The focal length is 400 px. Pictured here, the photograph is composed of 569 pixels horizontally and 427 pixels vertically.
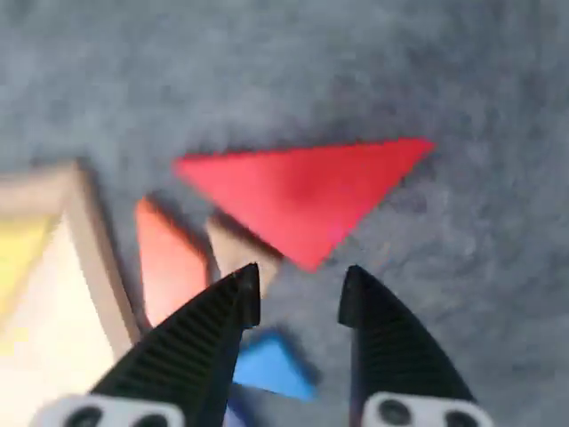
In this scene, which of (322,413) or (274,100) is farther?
(322,413)

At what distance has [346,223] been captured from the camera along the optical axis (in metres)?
0.15

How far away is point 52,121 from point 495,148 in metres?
0.17

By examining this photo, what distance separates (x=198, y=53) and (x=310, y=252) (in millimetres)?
85

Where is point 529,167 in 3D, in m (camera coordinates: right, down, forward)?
(0.089, -0.017, 0.152)

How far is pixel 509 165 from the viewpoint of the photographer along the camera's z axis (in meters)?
0.15

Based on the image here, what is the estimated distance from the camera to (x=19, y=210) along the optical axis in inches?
6.14

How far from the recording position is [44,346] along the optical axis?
176 millimetres

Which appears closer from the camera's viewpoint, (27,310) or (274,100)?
(274,100)

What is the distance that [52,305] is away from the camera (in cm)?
17.1

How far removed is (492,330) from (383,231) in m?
0.06

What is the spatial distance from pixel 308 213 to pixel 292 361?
0.210 feet

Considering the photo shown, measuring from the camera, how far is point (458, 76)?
146 mm

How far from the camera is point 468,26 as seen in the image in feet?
0.47

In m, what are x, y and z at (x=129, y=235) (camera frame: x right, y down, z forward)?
(-0.067, 0.009, 0.165)

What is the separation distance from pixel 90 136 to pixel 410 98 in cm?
12.3

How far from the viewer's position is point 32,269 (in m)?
0.17

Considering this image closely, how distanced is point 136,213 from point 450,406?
0.12m

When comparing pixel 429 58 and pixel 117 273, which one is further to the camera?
pixel 117 273

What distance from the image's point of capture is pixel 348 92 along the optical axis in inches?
5.86

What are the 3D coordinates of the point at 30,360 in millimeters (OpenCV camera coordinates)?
(-117, 65, 178)
